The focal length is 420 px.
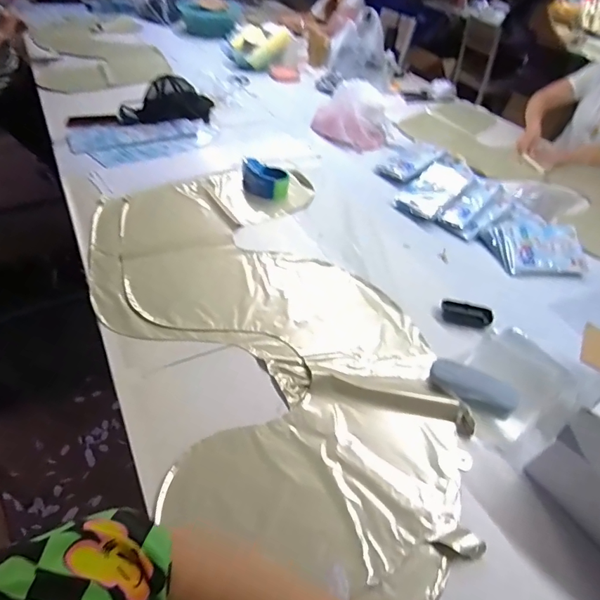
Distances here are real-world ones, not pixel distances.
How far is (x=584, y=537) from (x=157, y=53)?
8.364 feet

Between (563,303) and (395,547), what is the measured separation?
30.35 inches

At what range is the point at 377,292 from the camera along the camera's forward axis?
1006 mm

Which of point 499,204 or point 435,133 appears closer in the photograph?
point 499,204

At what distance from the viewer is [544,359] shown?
0.88 meters

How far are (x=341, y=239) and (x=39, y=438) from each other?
4.246 ft

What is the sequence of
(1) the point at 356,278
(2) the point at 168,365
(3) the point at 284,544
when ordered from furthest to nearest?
(1) the point at 356,278, (2) the point at 168,365, (3) the point at 284,544

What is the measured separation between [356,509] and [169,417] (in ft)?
1.10

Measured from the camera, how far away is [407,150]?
153.8 cm

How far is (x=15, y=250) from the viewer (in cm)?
179.0

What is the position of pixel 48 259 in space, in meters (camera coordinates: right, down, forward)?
(-1.099, -0.177, 1.834)

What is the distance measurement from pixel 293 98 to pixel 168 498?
1889 millimetres

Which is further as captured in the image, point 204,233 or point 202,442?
point 204,233

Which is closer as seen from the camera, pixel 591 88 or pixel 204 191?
pixel 204 191

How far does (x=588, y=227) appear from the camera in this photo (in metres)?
1.76

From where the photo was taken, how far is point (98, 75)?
208.0 centimetres

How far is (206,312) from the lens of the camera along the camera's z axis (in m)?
0.88

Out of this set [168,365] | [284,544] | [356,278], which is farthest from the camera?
[356,278]

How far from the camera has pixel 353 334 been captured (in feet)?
2.98

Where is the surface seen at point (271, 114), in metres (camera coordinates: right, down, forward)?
(-0.122, -0.791, 1.792)

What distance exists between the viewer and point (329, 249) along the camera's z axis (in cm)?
111.8

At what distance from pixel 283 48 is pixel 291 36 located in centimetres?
7.1

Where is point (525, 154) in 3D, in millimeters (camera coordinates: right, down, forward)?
(921, -592, 1710)
